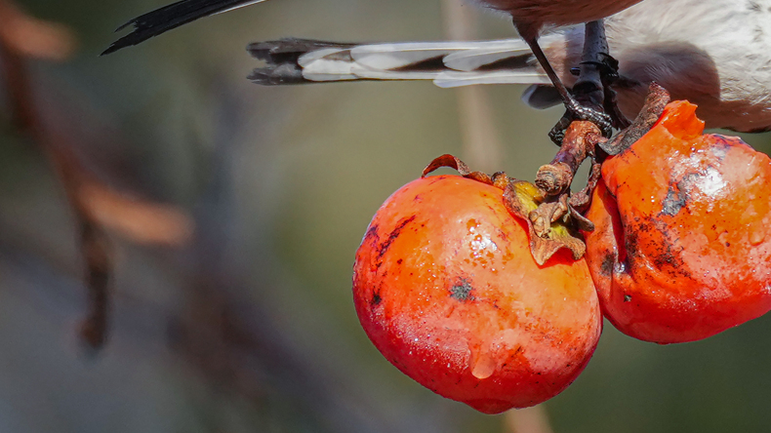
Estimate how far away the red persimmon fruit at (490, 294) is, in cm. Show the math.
Edge pixels: (373, 217), (573, 381)
True size ≈ 5.0 cm
Apparent size = √((573 − 373)² + (381 − 217)²) = 259 px
Focal length ≈ 13640 px
Depth = focal length × true size ÷ apparent size = 13640 × 5.0 ÷ 259 = 263.3 cm
